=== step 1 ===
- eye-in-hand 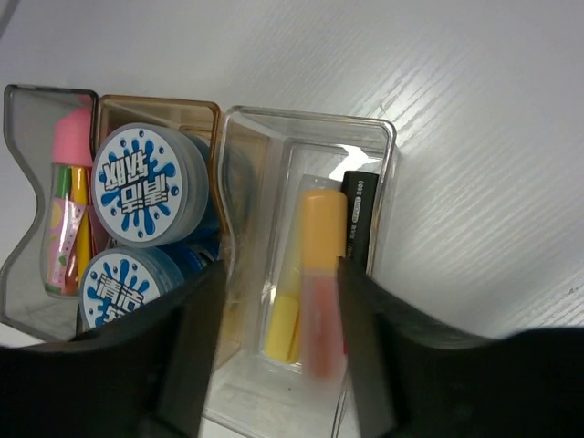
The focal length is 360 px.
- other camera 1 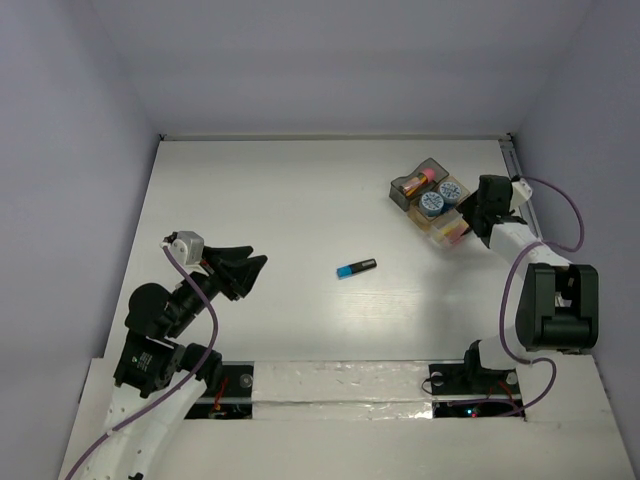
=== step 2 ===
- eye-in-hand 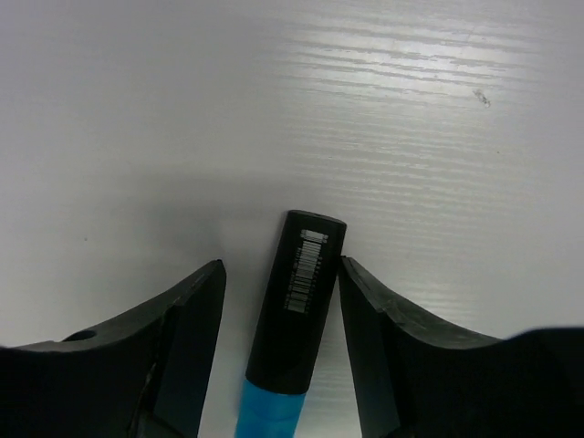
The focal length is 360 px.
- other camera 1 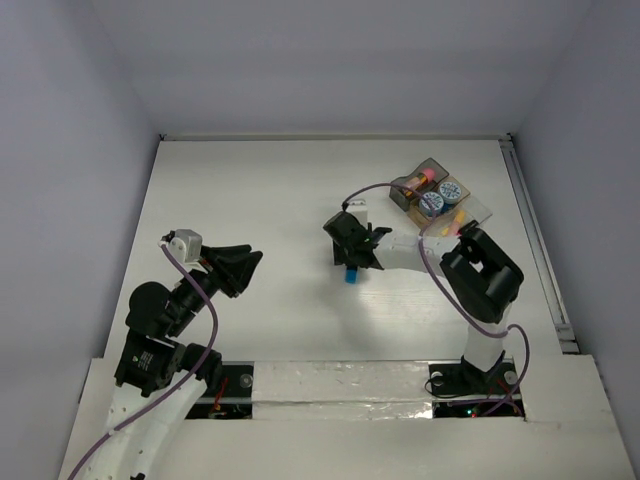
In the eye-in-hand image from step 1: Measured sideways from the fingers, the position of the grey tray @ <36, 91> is 6 inches to the left.
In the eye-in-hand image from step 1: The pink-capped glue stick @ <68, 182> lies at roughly 10 inches from the camera.
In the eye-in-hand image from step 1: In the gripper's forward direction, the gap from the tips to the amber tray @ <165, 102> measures 3 inches.
